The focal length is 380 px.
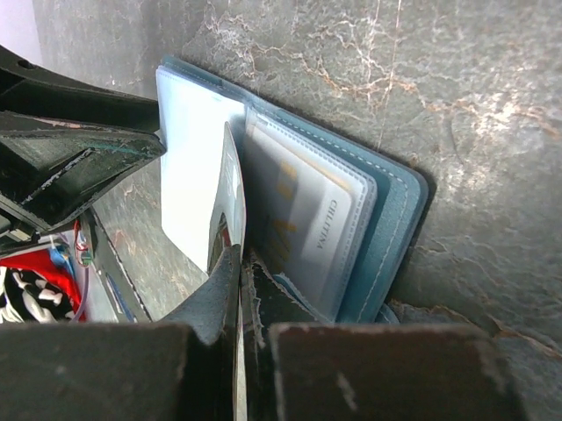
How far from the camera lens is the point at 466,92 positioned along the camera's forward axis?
0.09m

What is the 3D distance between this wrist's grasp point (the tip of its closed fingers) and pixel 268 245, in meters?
0.01

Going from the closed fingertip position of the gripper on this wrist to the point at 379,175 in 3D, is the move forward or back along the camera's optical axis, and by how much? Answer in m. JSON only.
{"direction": "back", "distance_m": 0.044}

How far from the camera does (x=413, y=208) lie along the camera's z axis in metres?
0.10

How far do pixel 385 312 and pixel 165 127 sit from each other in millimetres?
146

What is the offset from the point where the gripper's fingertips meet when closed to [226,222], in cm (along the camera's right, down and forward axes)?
(-0.7, -1.2, 0.9)

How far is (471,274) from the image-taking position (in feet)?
0.31

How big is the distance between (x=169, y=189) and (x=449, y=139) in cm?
15.8

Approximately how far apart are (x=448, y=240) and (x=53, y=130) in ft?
0.57

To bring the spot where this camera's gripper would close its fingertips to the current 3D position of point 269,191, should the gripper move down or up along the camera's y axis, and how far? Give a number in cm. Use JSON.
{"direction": "up", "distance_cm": 2.4}

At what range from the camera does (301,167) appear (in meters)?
0.12

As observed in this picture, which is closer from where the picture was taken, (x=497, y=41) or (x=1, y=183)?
(x=497, y=41)

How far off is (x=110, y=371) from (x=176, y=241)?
0.20m

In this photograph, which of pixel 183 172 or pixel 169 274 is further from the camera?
pixel 169 274

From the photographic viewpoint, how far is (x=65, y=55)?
44.8cm

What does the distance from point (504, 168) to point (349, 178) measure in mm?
38

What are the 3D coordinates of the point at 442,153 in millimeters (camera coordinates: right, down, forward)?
(38, -14, 93)

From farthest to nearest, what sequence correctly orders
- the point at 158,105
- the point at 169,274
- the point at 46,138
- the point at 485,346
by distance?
the point at 169,274 → the point at 158,105 → the point at 46,138 → the point at 485,346

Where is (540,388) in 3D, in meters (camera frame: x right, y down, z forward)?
(0.056, 0.038, 0.087)

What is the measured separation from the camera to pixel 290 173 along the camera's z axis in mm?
130

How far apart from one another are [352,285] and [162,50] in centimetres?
16.8

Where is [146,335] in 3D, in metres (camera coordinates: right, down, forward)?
(-0.012, 0.011, 0.032)

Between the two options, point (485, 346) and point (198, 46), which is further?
point (198, 46)

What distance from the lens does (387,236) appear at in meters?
0.11

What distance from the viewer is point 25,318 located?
2.811 ft

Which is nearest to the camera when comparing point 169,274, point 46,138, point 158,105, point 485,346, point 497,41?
point 485,346

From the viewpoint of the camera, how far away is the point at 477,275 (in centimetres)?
9.3
